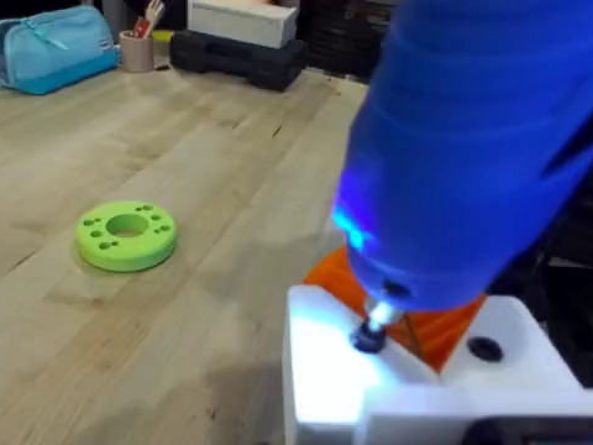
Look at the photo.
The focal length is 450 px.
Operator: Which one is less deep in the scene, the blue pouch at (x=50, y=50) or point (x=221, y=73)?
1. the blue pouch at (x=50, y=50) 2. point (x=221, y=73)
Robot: 1
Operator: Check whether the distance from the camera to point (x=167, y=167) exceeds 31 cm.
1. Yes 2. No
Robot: 1
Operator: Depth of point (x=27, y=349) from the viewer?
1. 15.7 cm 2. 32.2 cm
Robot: 2
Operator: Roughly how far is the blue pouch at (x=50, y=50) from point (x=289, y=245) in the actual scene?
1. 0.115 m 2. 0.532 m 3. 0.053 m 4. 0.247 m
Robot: 2
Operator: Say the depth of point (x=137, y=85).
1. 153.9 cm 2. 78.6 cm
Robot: 2
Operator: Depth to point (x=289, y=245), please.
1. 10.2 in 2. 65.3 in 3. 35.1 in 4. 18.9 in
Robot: 4
